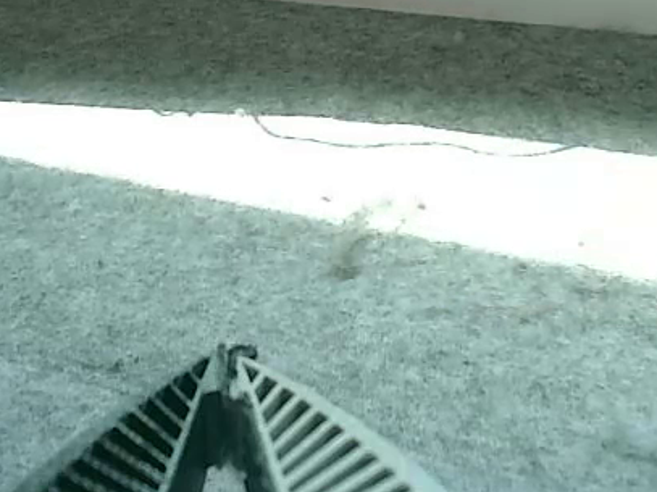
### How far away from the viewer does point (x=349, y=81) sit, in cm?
Point (x=349, y=81) is at a depth of 39.3 cm.

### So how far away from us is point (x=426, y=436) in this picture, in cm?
The camera is separated from point (x=426, y=436) by 23.3 cm.

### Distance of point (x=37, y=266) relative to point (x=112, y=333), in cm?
Point (x=37, y=266) lies at a distance from point (x=112, y=333) of about 5.1 cm.

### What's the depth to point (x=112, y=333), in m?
In camera coordinates, point (x=112, y=333) has a depth of 0.262 m.

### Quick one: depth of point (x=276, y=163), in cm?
Point (x=276, y=163) is at a depth of 33.8 cm.

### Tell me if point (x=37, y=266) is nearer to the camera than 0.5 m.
Yes.

